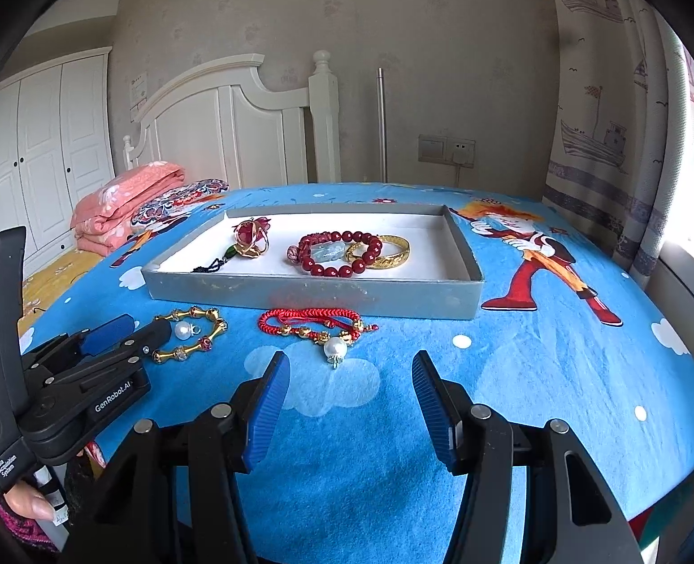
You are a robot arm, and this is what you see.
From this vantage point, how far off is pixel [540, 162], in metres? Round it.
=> Approximately 0.64 metres
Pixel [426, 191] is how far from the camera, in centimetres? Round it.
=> Approximately 50 centimetres
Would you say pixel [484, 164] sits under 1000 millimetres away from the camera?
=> Yes
